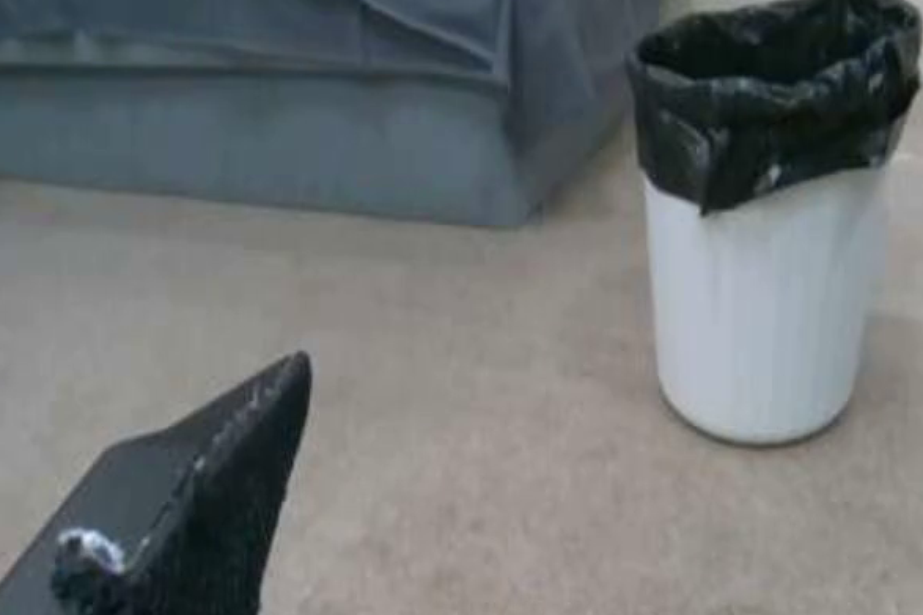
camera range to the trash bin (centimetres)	57.0
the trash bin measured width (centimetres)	19.5
